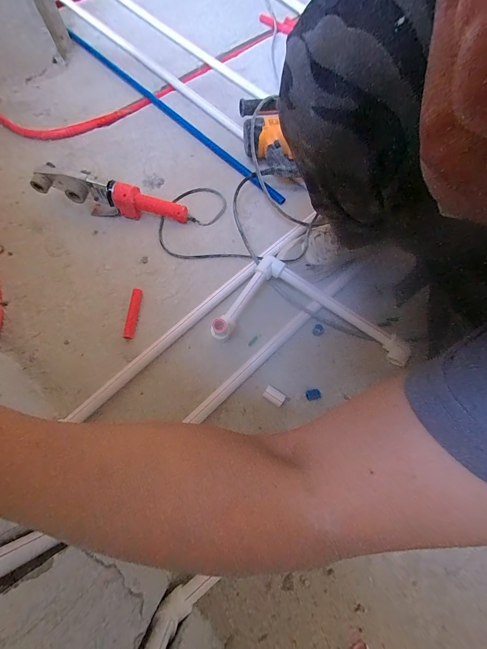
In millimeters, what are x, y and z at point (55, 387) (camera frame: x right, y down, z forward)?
(-374, 125, 525)

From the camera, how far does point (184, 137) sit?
803mm

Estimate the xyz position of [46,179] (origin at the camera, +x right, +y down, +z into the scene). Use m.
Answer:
(-0.453, -0.334, 0.609)

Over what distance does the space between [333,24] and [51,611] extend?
0.529 m

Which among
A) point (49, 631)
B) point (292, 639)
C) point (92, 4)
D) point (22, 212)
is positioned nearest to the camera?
point (49, 631)

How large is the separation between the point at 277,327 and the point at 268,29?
1.233 meters

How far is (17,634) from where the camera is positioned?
0.215 metres

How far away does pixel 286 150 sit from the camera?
2.336 ft

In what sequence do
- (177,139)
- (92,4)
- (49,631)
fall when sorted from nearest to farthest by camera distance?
1. (49,631)
2. (177,139)
3. (92,4)

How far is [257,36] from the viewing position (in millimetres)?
1012

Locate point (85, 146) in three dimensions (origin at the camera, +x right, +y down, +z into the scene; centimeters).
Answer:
(-45.8, -51.4, 76.5)

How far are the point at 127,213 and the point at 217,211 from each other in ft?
0.741

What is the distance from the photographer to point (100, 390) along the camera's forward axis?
49.4 centimetres

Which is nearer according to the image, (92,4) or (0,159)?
(0,159)

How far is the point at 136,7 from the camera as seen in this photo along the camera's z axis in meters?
1.071

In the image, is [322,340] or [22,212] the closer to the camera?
[322,340]

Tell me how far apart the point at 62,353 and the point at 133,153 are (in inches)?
23.57

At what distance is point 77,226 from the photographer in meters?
0.667

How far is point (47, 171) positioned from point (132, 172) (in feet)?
0.663

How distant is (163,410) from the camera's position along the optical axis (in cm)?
52.0

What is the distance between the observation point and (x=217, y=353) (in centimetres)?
56.4

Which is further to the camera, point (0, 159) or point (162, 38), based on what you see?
point (162, 38)

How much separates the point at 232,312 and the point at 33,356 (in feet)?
1.384
